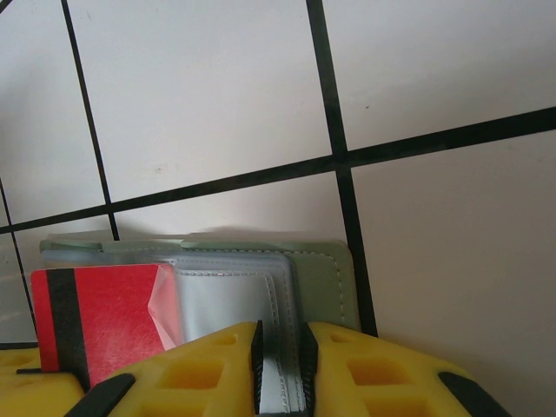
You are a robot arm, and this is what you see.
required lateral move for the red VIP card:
Left
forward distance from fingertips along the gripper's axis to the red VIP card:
1.7 cm
